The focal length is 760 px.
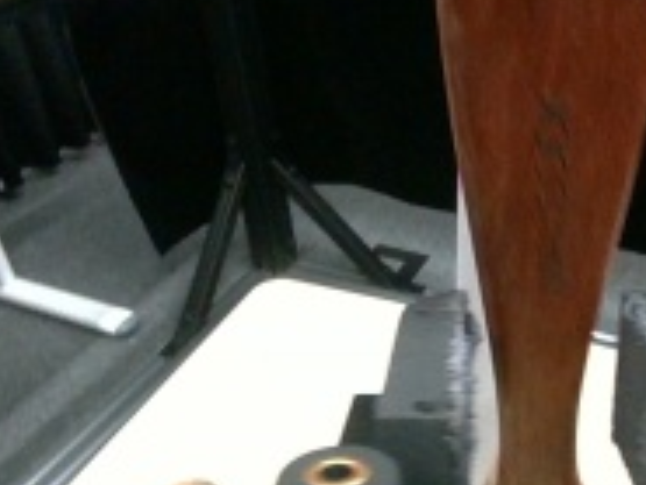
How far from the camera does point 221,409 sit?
0.597 m

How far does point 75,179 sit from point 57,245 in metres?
0.359

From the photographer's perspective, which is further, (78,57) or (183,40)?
(183,40)

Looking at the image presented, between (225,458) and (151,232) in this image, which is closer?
(225,458)

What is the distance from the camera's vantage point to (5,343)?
181.1 cm

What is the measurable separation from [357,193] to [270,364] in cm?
169.4

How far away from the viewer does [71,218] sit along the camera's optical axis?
2238 millimetres

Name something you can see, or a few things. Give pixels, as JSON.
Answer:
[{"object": "spoon", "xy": [546, 239]}]

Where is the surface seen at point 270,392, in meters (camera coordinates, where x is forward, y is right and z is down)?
(0.608, -0.039, 0.118)

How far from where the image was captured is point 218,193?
5.707ft

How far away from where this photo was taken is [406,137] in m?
1.512

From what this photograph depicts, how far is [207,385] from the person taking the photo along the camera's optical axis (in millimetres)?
622

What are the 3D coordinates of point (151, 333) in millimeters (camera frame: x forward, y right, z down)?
(1782, -367, 206)

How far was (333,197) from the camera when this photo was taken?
7.536ft

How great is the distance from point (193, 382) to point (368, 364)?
0.138 meters

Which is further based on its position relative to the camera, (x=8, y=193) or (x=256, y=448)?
(x=8, y=193)

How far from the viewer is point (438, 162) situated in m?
1.511

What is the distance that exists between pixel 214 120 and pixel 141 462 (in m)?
1.192
